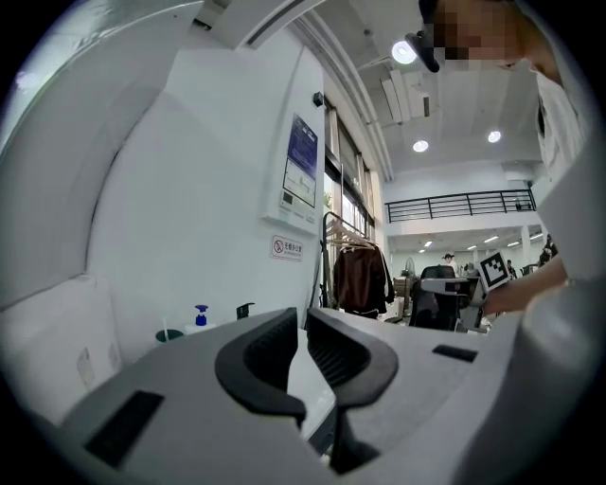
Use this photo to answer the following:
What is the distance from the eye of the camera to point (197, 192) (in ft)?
1.38

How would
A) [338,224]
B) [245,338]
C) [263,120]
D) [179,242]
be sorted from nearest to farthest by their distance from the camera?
[245,338], [179,242], [263,120], [338,224]

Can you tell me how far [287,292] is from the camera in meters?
0.76

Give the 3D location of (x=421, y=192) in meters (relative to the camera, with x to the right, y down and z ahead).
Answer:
(4.550, -1.791, 4.304)

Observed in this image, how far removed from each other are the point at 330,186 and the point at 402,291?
3.36 meters

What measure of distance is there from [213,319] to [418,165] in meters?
7.08

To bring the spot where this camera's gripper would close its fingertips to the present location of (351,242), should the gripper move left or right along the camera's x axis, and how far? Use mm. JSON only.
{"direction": "right", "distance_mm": 441}

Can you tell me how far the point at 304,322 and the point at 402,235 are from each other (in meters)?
5.24

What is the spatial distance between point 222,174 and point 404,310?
446.1cm

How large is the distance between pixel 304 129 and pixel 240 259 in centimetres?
101.4

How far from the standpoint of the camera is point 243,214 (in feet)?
1.90

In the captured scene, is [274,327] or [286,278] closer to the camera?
[274,327]

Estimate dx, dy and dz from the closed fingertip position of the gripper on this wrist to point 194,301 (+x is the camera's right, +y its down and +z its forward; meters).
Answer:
(-0.370, 0.156, 0.284)

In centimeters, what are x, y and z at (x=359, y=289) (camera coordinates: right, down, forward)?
(60.0, 51.3, 137.4)

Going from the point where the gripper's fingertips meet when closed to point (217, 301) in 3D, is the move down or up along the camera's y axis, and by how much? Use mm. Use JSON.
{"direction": "down", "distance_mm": 176}

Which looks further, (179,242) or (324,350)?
(179,242)

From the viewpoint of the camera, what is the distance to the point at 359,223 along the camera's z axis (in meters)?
3.04

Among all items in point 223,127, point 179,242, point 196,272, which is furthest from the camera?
point 223,127

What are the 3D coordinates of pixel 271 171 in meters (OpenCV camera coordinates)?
(-0.155, -0.350, 0.683)

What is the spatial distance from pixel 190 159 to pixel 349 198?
2.63 m

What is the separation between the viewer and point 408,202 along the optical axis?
15.064ft

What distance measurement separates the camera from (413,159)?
4.25 meters

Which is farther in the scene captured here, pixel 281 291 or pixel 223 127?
pixel 281 291

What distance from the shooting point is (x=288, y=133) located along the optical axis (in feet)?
2.52

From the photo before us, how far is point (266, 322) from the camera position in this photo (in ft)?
0.27

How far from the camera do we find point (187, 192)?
39.5cm

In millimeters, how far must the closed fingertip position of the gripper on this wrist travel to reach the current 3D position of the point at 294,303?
764
